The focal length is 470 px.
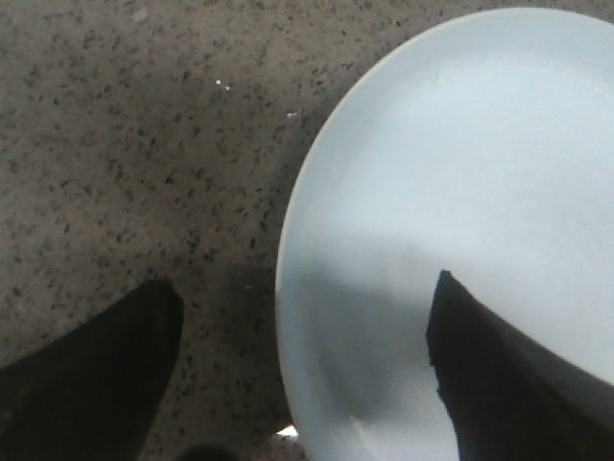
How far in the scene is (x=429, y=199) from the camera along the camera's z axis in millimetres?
165

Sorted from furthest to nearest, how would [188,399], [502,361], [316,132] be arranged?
[316,132] → [188,399] → [502,361]

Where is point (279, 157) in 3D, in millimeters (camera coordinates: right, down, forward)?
(-9, -17, 158)

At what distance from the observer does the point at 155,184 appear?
14.9cm

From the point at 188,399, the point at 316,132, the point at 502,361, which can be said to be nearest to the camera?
the point at 502,361

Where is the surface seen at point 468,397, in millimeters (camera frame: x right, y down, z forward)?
(31, 37, 92)

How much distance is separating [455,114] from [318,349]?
0.310 feet

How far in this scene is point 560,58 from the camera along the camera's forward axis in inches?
7.01

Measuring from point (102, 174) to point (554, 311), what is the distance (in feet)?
0.52

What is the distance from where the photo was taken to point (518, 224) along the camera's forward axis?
6.72 inches

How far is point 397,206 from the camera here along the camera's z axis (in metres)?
0.16

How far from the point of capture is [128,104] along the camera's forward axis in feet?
0.50

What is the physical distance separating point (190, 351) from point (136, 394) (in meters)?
0.05

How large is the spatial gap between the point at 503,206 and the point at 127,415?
138 millimetres

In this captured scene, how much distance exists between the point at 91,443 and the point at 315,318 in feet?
0.25

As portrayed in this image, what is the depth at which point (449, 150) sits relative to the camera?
16.9cm

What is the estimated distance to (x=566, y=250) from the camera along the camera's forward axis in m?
0.17

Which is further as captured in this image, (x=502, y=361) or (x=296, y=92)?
(x=296, y=92)

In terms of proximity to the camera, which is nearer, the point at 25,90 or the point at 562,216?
the point at 25,90

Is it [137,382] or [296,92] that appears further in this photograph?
[296,92]

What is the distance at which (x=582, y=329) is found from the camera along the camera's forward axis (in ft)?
0.55

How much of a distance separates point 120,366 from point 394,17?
147 mm

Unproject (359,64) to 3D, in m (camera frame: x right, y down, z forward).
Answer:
(0.018, -0.051, 0.168)
